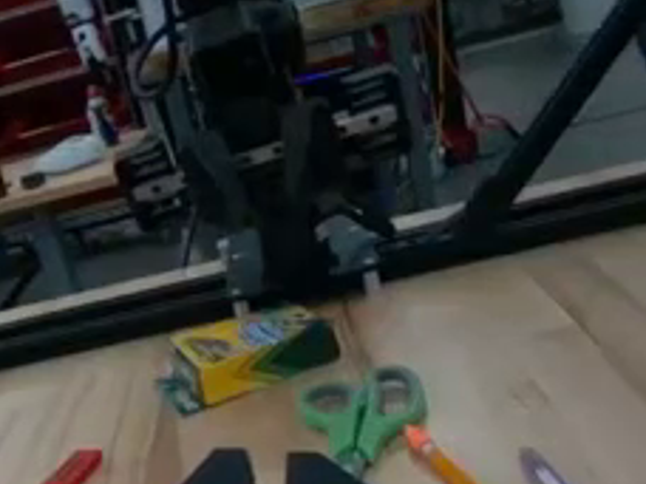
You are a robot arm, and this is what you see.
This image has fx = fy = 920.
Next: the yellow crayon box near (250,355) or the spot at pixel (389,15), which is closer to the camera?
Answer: The yellow crayon box near (250,355)
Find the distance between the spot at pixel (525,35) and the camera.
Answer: Roughly 5450 millimeters
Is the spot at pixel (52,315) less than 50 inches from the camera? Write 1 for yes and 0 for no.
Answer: 1
